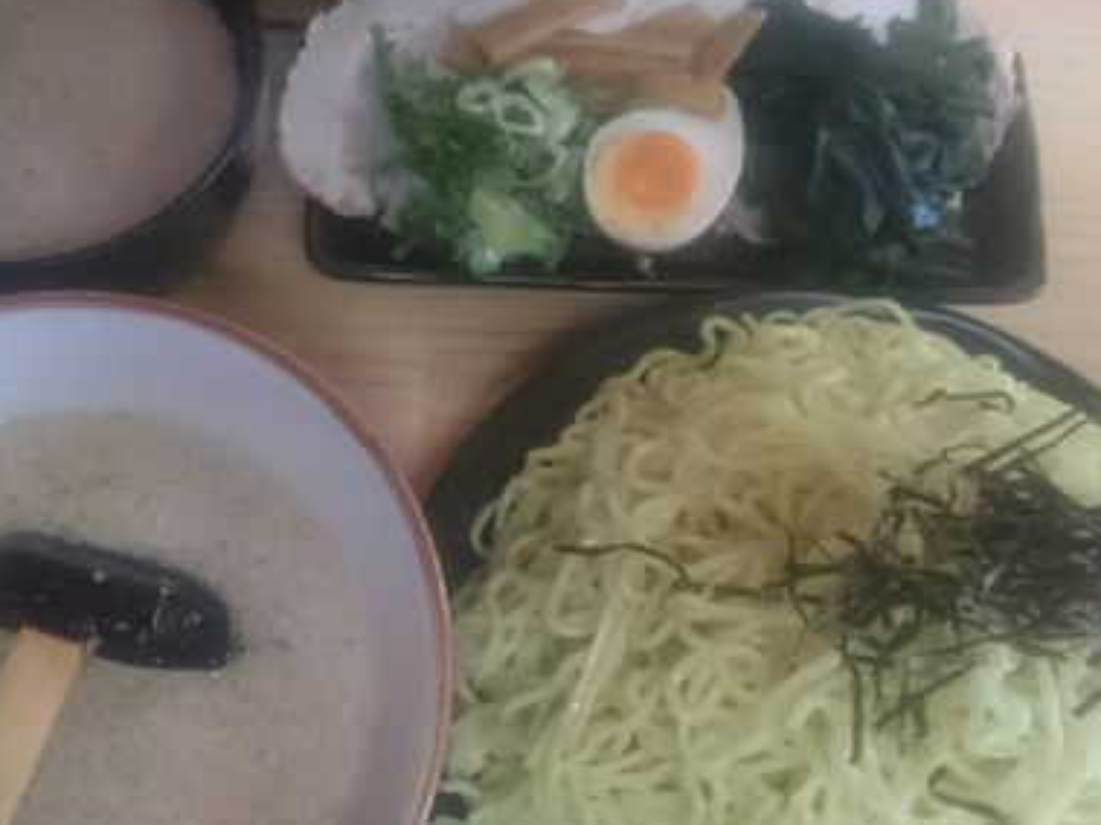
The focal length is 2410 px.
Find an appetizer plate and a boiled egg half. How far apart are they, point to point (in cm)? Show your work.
Appetizer plate: at (733, 257), depth ≈ 69.2 cm
Boiled egg half: at (663, 175), depth ≈ 66.8 cm
Difference across the image ≈ 3.0 cm
Depth difference = 69.2 - 66.8 = 2.4 cm
Total distance = √(difference across the image² + depth difference²) = √(3.0² + 2.4²) = 3.8 cm
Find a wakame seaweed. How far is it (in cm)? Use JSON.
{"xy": [867, 135], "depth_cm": 67.4}
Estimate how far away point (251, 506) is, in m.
0.598
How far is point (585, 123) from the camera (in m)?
0.683
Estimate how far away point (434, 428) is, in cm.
67.1
